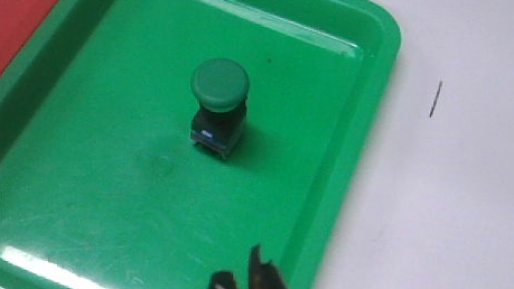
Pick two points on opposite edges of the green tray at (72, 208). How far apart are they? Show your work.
Real size ≈ 25.8 cm
Opposite edges: (5, 71), (332, 226)
Size in the image = √((332 − 5)² + (226 − 71)²) = 362 px
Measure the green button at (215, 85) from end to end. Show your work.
Real size ≈ 3.5 cm
Opposite edges: (192, 85), (248, 85)
Size in the image = 248 − 192 = 56 px
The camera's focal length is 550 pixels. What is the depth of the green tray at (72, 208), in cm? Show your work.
Distance from the camera = focal length × real size ÷ size in the image = 550 × 25.8 ÷ 362 = 39.2 cm
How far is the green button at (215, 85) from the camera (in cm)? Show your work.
Distance from the camera = focal length × real size ÷ size in the image = 550 × 3.5 ÷ 56 = 34.4 cm
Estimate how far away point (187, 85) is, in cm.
43.5
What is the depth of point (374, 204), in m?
0.400
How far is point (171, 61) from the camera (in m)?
0.445
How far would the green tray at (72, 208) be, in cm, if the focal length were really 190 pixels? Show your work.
Distance from the camera = focal length × real size ÷ size in the image = 190 × 25.8 ÷ 362 = 13.5 cm
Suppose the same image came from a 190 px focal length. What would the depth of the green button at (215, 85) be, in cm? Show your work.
Distance from the camera = focal length × real size ÷ size in the image = 190 × 3.5 ÷ 56 = 11.9 cm
